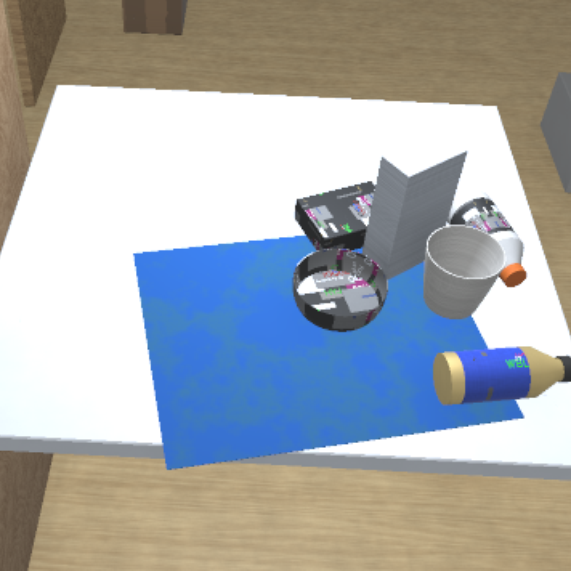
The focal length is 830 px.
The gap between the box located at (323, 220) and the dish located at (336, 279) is 1.8 cm.
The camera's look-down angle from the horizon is 46°.
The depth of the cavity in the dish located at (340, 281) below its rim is 3.3 cm.
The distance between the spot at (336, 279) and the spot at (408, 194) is 15.7 cm.
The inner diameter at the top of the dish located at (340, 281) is 11.5 cm.
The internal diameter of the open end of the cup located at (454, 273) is 9.1 cm.
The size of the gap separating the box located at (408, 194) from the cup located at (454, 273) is 2.2 cm.
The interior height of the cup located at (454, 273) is 7.9 cm.
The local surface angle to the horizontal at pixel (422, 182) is 90°.
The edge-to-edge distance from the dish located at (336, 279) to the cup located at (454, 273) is 4.6 cm.
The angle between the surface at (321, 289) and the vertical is 90°.
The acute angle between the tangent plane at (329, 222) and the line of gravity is 90°.
